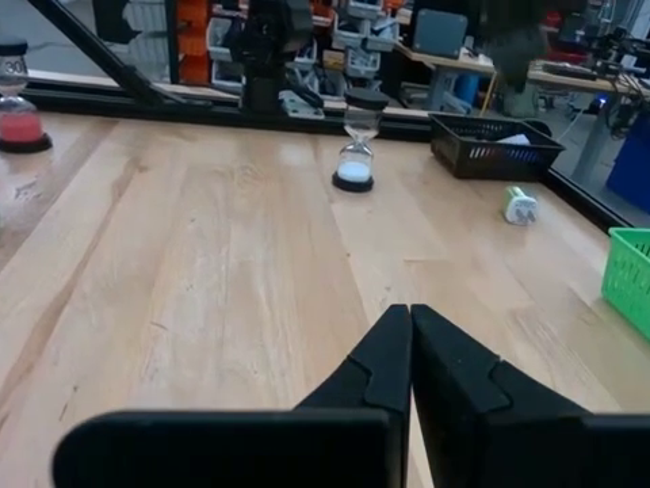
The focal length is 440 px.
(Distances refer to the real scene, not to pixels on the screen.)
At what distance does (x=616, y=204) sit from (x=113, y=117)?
3.07 metres

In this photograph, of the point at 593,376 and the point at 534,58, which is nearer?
the point at 593,376

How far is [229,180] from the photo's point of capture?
0.46 m

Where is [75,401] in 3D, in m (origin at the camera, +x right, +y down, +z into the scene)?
(-0.121, 0.077, 0.224)

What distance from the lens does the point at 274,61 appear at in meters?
0.57

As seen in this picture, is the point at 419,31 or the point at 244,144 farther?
the point at 419,31

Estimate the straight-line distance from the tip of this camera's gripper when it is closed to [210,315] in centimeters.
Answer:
20.3

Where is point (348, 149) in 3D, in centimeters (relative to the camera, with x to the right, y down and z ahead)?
(2.6, -9.9, 46.4)

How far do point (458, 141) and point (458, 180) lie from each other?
0.161 ft

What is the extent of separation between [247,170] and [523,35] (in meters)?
0.32

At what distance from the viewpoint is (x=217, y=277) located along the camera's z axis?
1.048 feet

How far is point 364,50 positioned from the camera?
6.566 ft

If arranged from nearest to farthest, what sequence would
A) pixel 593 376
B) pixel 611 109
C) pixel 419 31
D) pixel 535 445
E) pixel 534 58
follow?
pixel 535 445
pixel 593 376
pixel 534 58
pixel 419 31
pixel 611 109

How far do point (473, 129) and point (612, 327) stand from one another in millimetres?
365

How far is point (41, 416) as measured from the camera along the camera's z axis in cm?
21.6

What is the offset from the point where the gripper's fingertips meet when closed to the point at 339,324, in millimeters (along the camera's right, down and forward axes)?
(-11, 34, 182)

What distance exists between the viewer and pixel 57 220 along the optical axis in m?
0.36

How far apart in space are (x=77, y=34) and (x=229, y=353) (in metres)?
0.46

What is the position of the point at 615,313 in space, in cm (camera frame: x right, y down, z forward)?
(23.4, 5.6, 33.1)

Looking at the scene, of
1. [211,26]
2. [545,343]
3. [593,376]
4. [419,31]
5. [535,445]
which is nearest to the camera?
[535,445]

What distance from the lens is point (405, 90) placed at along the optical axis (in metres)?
3.44

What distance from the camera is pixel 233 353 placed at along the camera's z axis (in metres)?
0.26

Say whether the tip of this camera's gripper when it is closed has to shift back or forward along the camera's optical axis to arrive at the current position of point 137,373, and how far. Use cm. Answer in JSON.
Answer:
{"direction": "forward", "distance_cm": 13.4}

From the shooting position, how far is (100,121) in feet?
1.82

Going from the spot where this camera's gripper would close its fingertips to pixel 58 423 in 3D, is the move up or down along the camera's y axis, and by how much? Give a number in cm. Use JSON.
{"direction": "down", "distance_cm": 6.4}

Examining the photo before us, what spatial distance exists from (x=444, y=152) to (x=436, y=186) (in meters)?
0.07

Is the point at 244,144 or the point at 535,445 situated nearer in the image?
the point at 535,445
